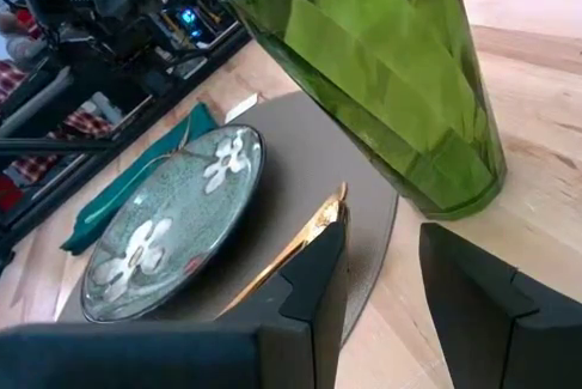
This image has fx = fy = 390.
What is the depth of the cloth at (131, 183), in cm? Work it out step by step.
Actual size ≈ 23.5 cm
Edge pixels: (63, 248), (208, 111)
Size in pixels = √((208 - 63)² + (248 - 111)²) = 199 px
Distance from the camera = focal length · actual size / size in pixels = 390 · 23.5 / 199 = 46.1 cm
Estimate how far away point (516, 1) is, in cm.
32.6
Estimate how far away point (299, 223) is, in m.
0.284
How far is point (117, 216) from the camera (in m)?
0.421
